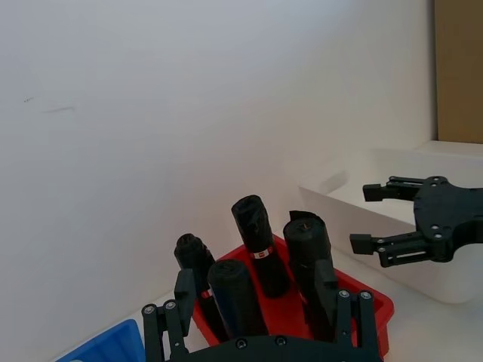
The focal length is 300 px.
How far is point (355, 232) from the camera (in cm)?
44.4
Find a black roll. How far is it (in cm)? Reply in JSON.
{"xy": [230, 282], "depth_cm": 27.3}
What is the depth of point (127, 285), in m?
0.503
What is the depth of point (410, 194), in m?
0.295
